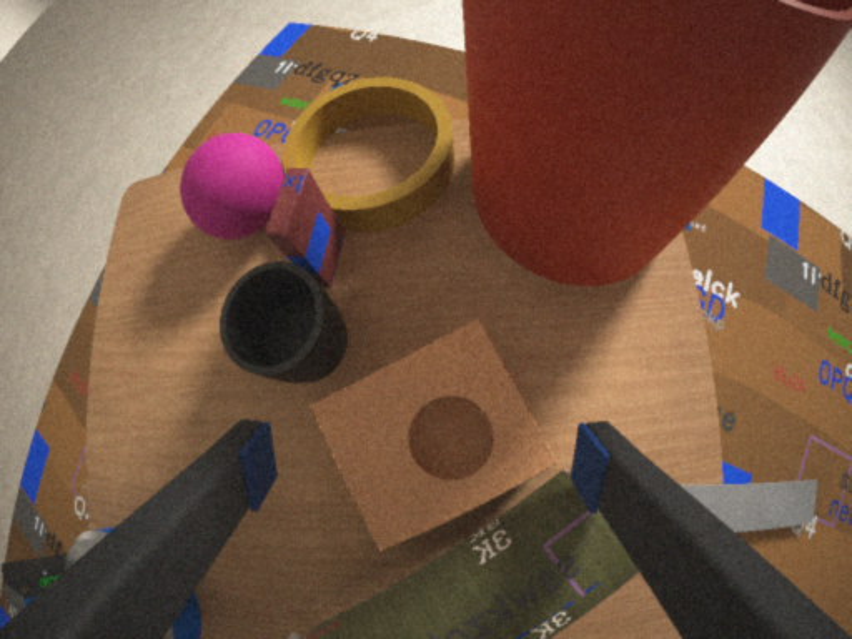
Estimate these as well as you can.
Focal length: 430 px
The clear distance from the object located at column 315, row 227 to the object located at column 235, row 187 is 0.02m.
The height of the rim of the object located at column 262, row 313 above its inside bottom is 0.04m.
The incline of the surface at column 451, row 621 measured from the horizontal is 21 deg.
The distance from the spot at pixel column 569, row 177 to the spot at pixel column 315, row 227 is 0.11m.
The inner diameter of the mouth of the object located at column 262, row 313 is 0.04m.
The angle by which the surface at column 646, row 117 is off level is 90 deg.
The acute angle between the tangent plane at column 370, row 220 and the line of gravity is 0 deg.
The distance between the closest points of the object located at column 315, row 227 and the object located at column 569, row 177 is 0.07m.
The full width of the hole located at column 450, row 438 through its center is 0.03m.
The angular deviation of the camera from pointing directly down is 17 deg.
